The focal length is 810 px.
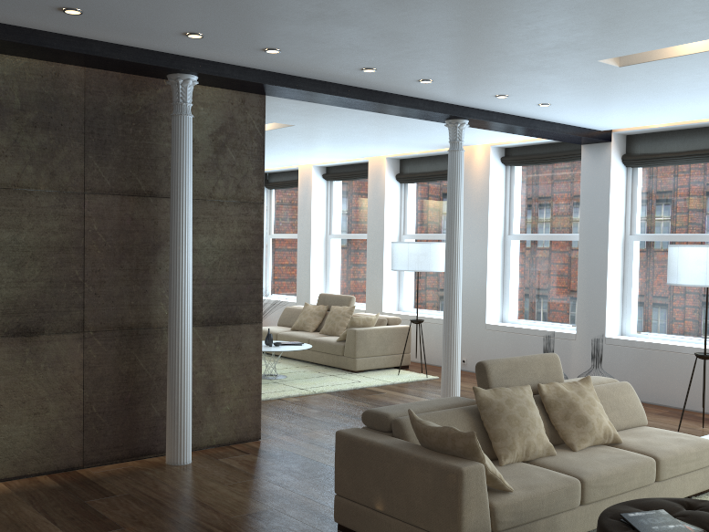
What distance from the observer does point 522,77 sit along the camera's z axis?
634cm

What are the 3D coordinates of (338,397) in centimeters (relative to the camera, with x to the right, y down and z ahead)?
(-18, 144, 885)

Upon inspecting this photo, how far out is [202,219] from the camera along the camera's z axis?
641 centimetres

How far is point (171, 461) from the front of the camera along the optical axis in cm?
601

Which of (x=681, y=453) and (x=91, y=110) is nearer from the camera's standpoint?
(x=681, y=453)

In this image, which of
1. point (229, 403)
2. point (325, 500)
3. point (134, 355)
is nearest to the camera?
point (325, 500)

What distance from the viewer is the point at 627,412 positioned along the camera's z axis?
5813 millimetres

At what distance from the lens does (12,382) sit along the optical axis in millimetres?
5513

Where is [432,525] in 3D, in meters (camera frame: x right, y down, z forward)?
(0.40, 1.31, 4.07)

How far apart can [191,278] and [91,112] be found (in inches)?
54.8

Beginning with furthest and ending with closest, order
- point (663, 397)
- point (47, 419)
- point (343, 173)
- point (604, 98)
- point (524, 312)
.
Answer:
point (343, 173) → point (524, 312) → point (663, 397) → point (604, 98) → point (47, 419)

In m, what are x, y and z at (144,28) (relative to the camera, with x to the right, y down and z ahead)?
(-1.32, -1.49, 5.08)

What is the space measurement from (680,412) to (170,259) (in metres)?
5.56

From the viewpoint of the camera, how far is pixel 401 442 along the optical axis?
4.43 meters

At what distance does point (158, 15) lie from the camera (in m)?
4.79

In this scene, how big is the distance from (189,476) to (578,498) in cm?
271

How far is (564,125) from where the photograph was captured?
866 cm

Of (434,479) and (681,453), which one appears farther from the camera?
(681,453)

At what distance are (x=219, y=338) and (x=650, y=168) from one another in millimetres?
5487

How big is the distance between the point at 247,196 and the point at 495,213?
4.89m

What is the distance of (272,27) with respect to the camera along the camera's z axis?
5.02 m

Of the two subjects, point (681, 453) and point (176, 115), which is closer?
point (681, 453)

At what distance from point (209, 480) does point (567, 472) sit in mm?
2464
